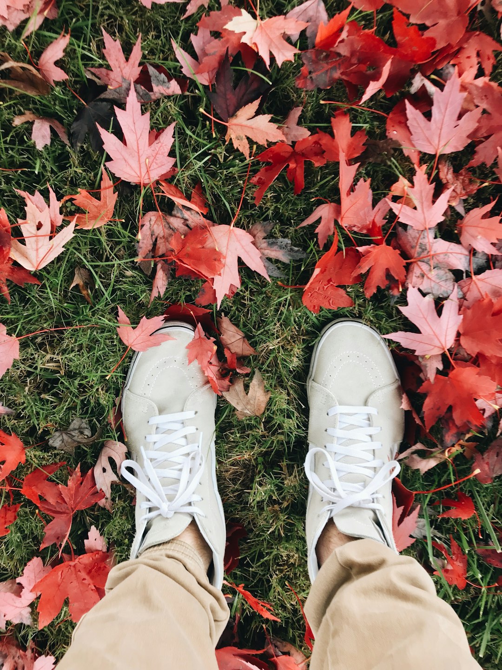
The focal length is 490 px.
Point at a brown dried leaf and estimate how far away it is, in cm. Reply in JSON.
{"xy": [106, 469], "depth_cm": 54.6}
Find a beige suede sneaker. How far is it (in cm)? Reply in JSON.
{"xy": [173, 446], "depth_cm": 55.9}
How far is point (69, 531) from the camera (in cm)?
56.2
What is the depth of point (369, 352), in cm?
54.5
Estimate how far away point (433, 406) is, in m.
0.483
